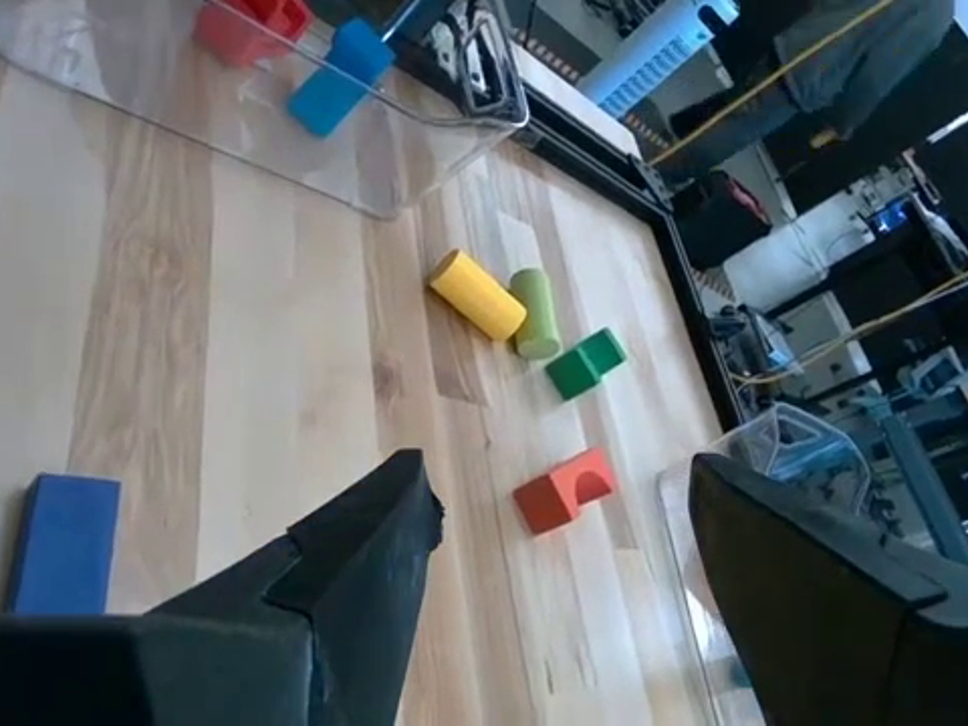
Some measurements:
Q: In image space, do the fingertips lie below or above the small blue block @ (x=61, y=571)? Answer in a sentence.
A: The fingertips appear above the small blue block @ (x=61, y=571) in the picture.
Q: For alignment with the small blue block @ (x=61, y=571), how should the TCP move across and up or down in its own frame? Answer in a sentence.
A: It's 0.149 m left and 0.074 m down in the gripper's frame.
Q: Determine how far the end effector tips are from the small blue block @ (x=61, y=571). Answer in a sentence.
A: From the end effector fingertips to the small blue block @ (x=61, y=571) it is 0.180 m.
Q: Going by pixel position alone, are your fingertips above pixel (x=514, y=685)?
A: Yes.
